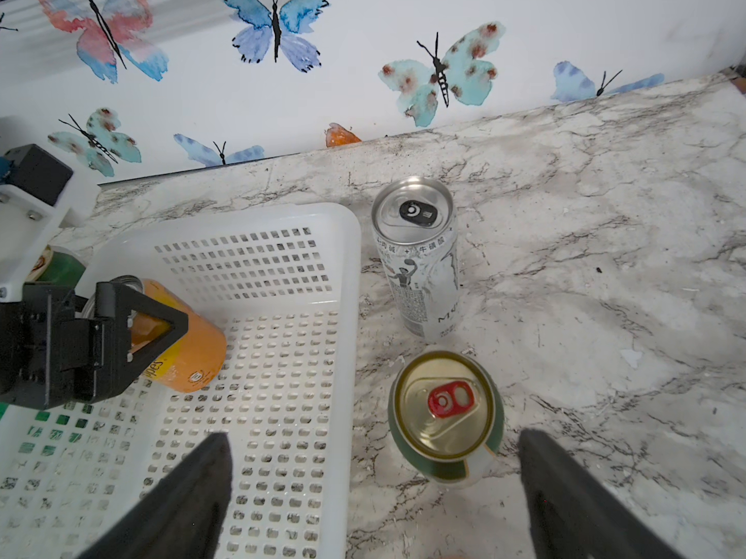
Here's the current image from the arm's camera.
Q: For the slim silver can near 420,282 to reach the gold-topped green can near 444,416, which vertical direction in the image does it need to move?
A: Down.
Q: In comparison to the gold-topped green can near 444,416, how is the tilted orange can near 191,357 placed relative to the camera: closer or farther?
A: Farther.
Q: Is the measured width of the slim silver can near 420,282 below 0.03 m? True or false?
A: False.
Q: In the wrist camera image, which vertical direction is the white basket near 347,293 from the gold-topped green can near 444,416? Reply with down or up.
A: Up.
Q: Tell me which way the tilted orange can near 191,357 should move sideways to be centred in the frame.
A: Right.
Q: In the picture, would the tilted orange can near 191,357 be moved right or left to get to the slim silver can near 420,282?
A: Right.
